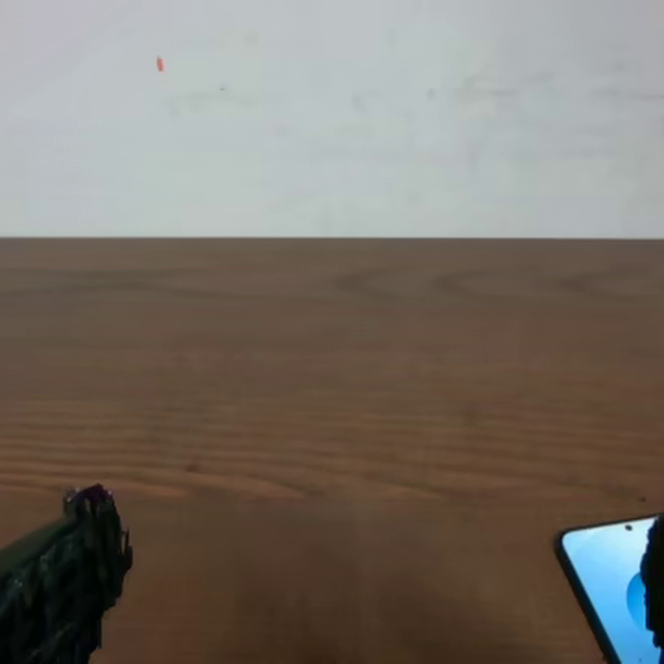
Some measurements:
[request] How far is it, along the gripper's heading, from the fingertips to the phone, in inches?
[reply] Approx. 5.4 inches.
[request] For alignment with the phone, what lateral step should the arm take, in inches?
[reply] 4.0 inches to the right.
